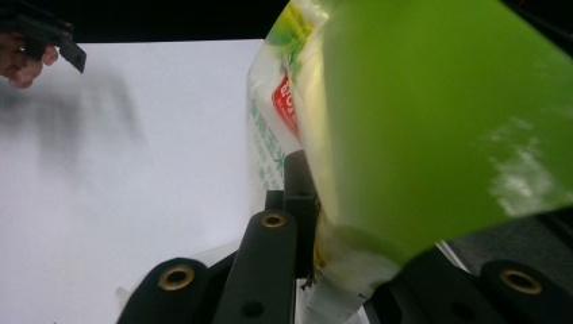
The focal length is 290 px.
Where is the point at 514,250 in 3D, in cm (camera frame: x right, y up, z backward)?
(102.4, -39.2, -130.1)

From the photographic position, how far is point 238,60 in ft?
2.097

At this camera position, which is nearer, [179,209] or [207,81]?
[179,209]

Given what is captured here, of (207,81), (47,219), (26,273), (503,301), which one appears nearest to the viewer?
(503,301)

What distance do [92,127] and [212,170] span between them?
19.3 cm

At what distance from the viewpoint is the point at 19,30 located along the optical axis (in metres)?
0.331

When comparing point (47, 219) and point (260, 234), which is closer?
point (260, 234)

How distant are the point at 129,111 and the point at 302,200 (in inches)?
18.73

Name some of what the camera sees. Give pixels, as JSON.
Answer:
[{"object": "bag", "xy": [418, 127]}]

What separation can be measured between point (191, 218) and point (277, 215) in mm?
323

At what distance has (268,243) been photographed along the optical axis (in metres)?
0.070

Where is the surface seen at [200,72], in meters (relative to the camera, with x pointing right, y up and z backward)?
(-0.169, 0.181, -0.583)

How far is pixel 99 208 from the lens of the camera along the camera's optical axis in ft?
1.175

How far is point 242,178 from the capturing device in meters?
0.435

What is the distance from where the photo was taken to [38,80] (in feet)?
1.551

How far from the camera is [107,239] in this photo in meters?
0.336

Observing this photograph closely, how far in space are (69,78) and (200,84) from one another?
0.703 feet

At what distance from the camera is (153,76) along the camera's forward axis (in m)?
0.544
